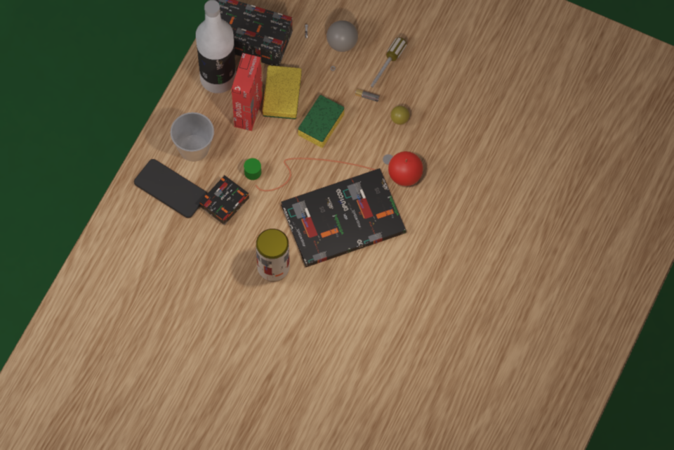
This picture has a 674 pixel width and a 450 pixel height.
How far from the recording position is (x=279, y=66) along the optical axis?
4914mm

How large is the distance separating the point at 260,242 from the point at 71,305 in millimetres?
411

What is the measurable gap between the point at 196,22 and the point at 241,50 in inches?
33.02

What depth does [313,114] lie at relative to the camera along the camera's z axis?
15.946 ft

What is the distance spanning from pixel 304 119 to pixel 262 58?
0.172 metres

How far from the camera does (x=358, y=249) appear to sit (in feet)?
15.653

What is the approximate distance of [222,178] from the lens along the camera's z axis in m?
4.806

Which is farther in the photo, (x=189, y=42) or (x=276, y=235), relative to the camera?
(x=189, y=42)

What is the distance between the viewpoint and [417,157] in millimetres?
4796

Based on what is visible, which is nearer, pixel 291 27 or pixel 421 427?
pixel 421 427

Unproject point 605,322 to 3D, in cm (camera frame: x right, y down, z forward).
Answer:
(53.9, 19.5, 471.2)

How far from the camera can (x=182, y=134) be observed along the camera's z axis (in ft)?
15.920

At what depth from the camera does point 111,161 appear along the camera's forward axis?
558.7 cm

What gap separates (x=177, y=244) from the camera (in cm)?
477.5

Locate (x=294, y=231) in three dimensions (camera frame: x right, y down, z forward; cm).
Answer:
(-8.6, 1.4, 477.0)

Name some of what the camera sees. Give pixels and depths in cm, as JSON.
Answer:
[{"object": "box", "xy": [224, 200], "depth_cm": 478.7}]

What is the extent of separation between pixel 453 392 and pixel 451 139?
55.7 cm
